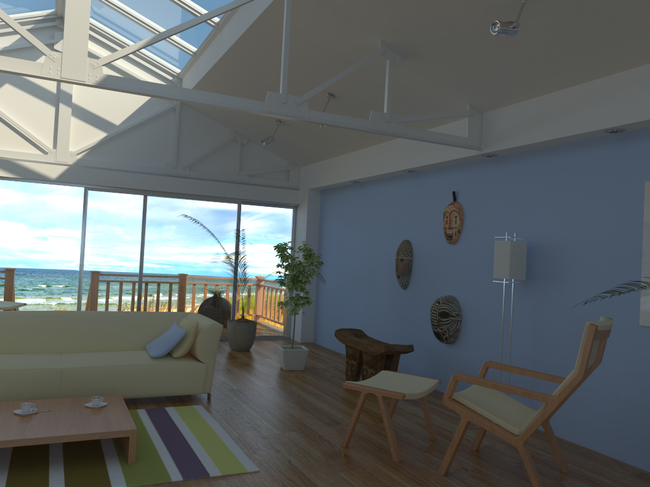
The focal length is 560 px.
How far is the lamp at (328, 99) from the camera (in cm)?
565.5
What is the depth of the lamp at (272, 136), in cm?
690.5
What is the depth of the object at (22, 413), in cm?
341.9
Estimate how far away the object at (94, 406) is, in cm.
364.2
